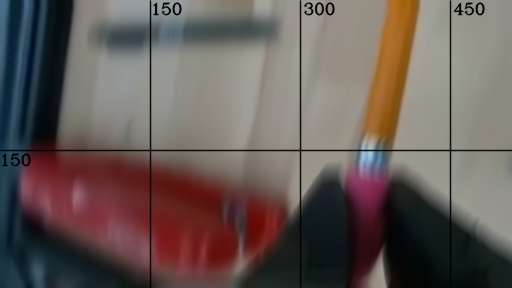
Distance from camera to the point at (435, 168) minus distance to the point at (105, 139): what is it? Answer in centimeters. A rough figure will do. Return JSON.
{"answer_cm": -11}
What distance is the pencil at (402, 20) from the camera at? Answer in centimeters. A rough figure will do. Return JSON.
{"answer_cm": 9}
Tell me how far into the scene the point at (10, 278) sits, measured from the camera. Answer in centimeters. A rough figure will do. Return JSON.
{"answer_cm": 37}
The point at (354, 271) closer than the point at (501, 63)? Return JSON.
{"answer": true}
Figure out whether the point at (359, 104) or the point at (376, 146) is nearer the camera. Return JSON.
{"answer": "point at (376, 146)"}
